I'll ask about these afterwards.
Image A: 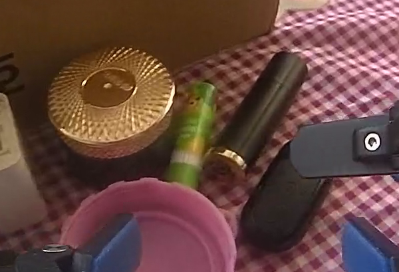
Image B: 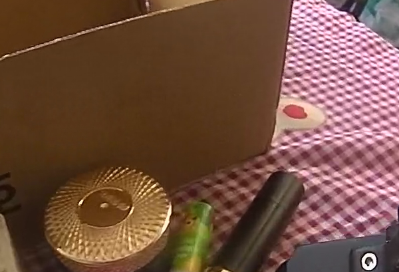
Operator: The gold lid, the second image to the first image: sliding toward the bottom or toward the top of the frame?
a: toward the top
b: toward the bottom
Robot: a
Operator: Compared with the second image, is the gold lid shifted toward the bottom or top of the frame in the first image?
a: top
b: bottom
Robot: a
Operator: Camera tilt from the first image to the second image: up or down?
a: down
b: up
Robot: b
